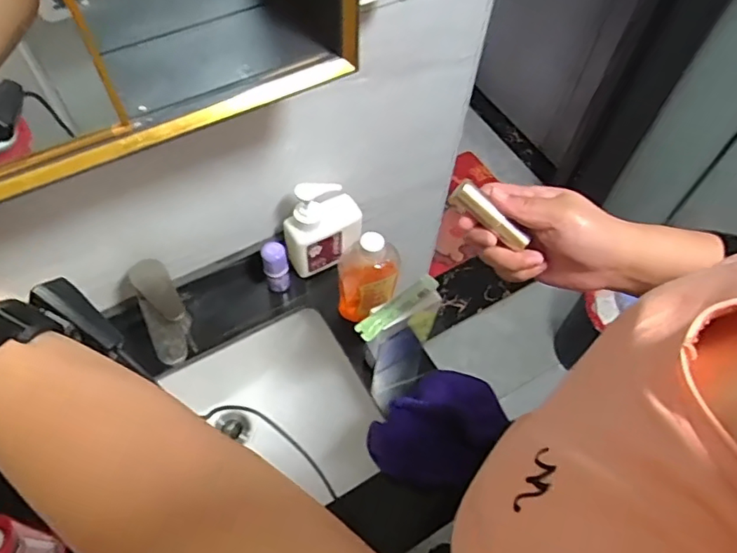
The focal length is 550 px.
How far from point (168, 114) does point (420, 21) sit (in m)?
0.358

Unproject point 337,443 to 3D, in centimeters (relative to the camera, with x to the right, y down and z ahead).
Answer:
(-4.7, 25.5, 84.0)

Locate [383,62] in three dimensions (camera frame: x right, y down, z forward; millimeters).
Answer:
(18, -266, 686)

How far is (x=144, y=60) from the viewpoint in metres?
0.492

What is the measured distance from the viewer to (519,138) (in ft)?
7.279

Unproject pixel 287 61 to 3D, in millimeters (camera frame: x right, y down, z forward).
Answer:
(-74, -196, 504)

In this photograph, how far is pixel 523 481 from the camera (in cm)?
29.5

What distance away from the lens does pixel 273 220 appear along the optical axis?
83.5 centimetres

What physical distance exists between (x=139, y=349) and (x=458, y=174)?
1.509m

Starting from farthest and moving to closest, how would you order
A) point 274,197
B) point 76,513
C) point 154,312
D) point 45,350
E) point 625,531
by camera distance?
point 274,197
point 154,312
point 45,350
point 76,513
point 625,531

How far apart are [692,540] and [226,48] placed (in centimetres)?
50.5

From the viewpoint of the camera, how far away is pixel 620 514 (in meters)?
0.216

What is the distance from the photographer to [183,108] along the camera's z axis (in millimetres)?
469

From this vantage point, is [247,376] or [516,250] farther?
[247,376]

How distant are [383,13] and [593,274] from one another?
0.386 meters

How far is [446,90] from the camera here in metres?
0.818

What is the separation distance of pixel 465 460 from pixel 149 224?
50.3 centimetres

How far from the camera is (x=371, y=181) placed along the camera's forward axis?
0.908 m

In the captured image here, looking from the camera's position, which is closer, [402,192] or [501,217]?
[501,217]

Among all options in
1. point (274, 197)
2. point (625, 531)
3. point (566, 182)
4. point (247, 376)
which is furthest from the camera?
point (566, 182)

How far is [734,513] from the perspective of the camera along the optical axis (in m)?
0.186

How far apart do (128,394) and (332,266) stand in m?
0.552

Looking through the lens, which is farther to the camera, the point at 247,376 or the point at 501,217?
the point at 247,376
